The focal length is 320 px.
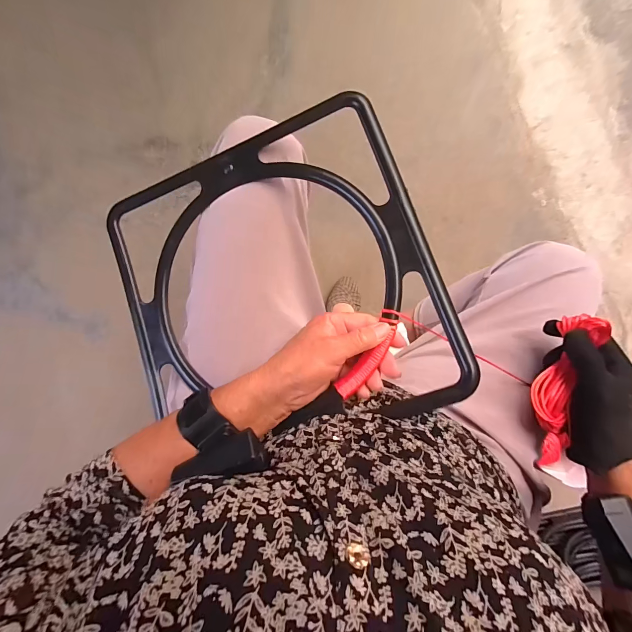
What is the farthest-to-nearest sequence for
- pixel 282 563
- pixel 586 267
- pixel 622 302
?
1. pixel 622 302
2. pixel 586 267
3. pixel 282 563

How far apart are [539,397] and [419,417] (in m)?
0.145

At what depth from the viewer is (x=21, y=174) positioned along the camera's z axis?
3.284 ft

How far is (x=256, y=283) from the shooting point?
0.352 metres

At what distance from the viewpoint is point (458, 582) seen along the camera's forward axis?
162 millimetres

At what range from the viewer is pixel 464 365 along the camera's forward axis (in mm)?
290

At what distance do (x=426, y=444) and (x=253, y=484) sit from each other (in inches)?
5.75

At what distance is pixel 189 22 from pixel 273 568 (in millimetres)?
1377

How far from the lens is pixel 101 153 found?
1019 millimetres

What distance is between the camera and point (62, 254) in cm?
91.1

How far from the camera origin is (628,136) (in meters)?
0.899

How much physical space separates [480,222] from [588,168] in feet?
1.096

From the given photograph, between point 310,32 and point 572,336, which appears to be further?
point 310,32

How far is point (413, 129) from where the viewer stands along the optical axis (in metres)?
0.937

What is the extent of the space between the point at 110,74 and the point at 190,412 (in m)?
1.147

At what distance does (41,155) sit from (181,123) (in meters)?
0.473

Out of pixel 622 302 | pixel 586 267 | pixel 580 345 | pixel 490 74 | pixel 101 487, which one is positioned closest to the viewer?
pixel 101 487

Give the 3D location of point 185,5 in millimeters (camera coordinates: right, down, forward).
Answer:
(-402, -956, 998)

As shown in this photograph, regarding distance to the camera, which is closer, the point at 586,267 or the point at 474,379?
the point at 474,379

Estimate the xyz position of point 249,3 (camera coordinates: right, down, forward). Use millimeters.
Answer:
(-212, -991, 1028)

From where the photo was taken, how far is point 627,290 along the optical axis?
827 mm

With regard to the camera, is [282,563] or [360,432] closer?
[282,563]

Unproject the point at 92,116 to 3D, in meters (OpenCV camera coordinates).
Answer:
(-0.685, -0.612, 0.994)
